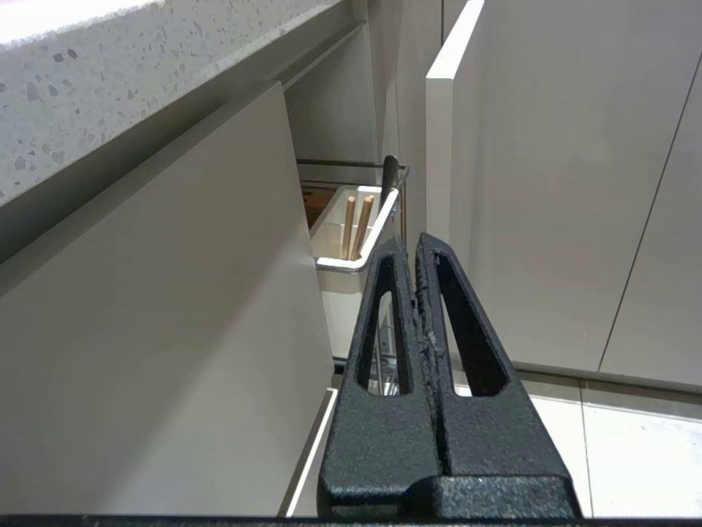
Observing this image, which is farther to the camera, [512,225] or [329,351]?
[512,225]

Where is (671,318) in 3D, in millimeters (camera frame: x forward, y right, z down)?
(814, 565, 98)

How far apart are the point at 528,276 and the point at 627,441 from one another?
0.406 meters

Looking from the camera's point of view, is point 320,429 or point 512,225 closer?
point 320,429

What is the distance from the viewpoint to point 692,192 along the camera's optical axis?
26.49 inches

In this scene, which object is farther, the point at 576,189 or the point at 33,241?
the point at 576,189

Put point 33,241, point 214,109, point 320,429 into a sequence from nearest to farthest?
point 33,241 → point 214,109 → point 320,429

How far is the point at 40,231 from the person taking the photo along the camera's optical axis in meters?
0.201

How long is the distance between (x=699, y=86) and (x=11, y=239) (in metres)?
0.737

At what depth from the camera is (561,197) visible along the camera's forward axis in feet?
2.421

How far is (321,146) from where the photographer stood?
720 millimetres

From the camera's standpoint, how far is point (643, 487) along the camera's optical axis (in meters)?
0.848

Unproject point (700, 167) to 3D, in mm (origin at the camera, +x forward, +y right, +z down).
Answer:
(649, 490, -134)

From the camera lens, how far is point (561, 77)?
0.636 m

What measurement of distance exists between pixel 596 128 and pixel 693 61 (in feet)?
0.431

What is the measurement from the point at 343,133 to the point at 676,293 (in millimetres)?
615

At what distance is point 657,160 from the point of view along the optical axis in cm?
66.1

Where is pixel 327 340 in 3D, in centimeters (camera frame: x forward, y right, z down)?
(55.3, -2.7, 9.0)

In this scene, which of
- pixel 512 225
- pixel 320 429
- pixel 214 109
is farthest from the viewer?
pixel 512 225

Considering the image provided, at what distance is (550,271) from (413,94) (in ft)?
1.279

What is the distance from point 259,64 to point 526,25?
1.359 ft

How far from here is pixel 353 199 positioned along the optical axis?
23.40 inches

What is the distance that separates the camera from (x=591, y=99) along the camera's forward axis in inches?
25.22
